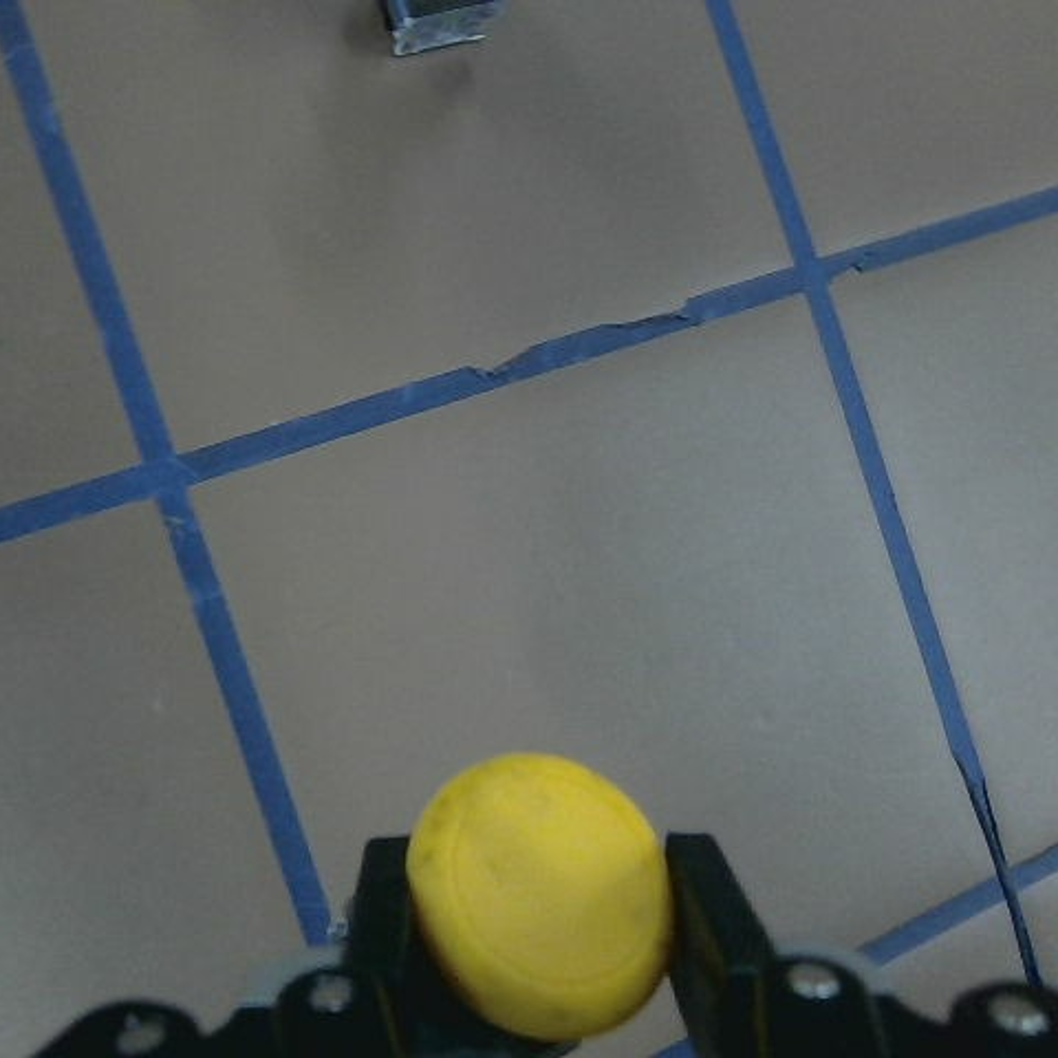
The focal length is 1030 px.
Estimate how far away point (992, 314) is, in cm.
38.7
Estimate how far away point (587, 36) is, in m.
0.35
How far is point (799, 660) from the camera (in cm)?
36.1
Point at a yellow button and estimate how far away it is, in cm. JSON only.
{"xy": [538, 882], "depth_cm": 13.9}
